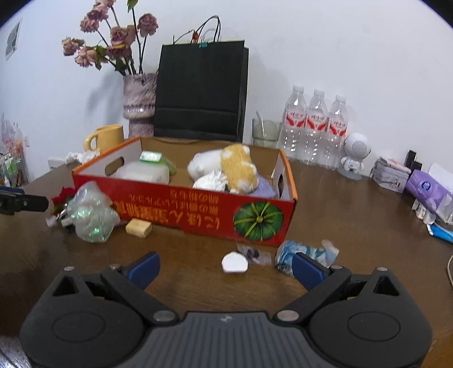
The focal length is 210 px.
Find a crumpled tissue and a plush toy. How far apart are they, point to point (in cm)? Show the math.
Crumpled tissue: at (210, 181), depth ≈ 34.1 cm
Plush toy: at (226, 167), depth ≈ 36.0 cm
Offset across the image ≈ 3.6 cm
Depth offset = 36.0 - 34.1 = 1.9 cm
Total distance = √(offset across the image² + depth offset²) = √(3.6² + 1.9²) = 4.1 cm
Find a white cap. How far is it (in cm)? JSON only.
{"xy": [234, 262], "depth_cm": 22.1}
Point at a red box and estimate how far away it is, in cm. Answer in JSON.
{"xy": [198, 210], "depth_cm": 25.1}
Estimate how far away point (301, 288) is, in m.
0.208
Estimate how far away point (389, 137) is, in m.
0.494
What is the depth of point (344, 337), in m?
0.042
